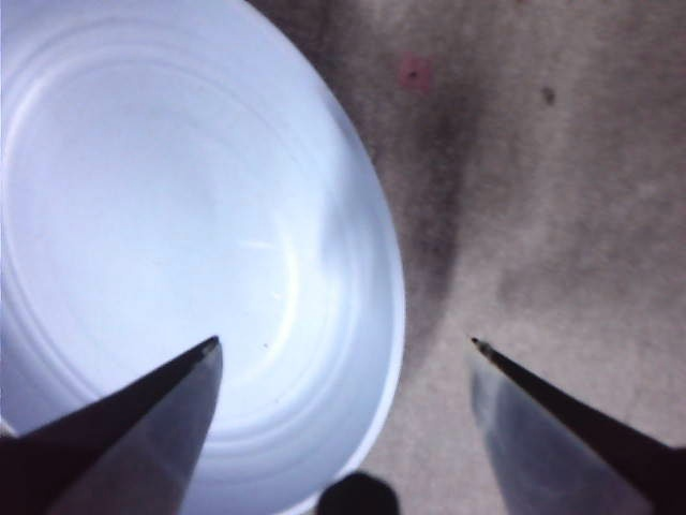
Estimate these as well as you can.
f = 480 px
Q1. would 1.3 inches of forward travel leave the gripper short of the plate at pixel (194, 197)
(Y/N)
A1. Y

Q2. The plate at pixel (194, 197), relative to the gripper: left side or right side?
A2. Left

